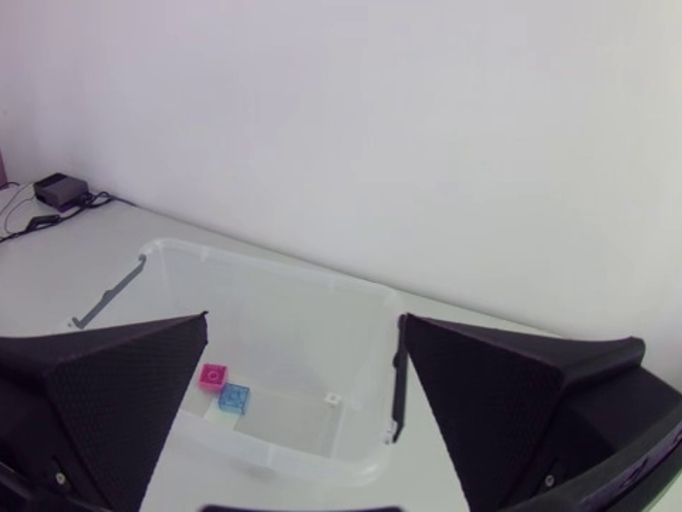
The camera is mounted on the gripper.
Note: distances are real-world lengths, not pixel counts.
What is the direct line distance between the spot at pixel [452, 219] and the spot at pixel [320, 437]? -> 380 mm
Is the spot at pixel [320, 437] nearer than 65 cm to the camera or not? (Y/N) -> Y
